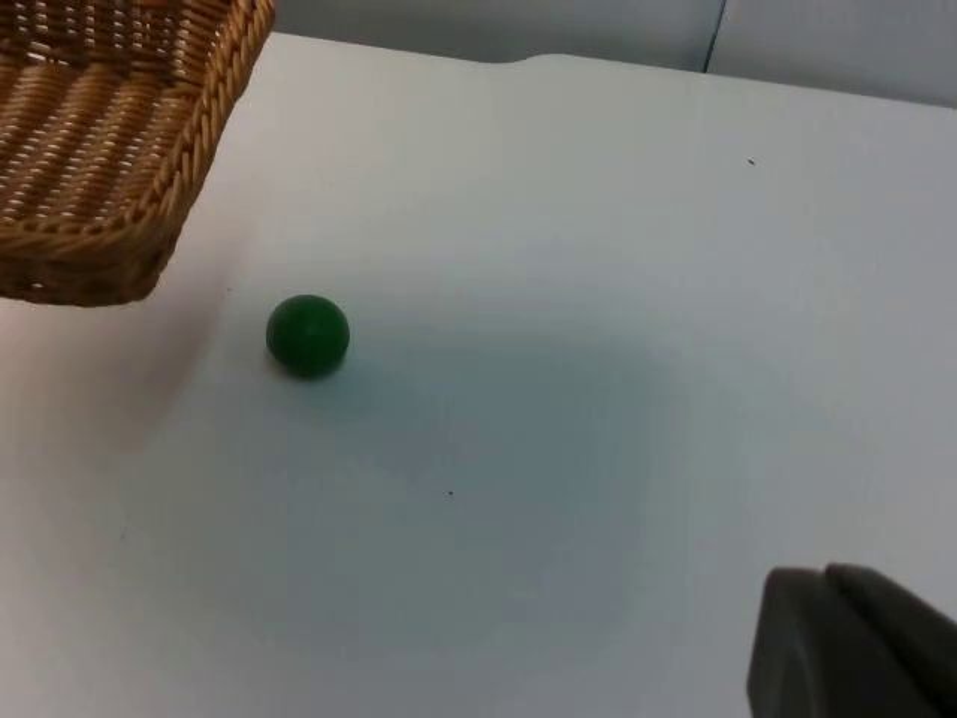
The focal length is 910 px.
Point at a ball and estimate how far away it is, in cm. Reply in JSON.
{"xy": [308, 334], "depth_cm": 47.9}
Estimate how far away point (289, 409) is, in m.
0.489
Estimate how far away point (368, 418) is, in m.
0.488
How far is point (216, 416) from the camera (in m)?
0.482
